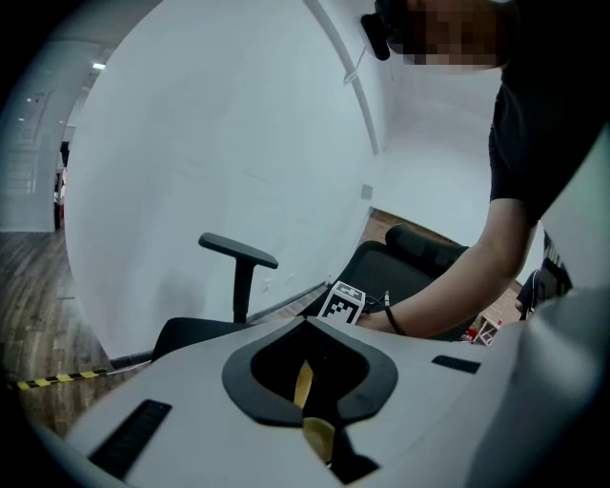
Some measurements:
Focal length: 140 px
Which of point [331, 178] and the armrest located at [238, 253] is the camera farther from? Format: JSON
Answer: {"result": "point [331, 178]"}
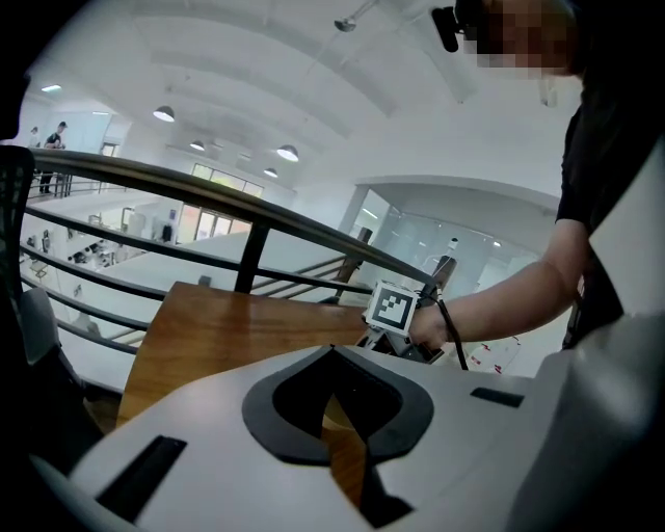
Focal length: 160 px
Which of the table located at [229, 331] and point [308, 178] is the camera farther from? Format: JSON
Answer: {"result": "point [308, 178]"}
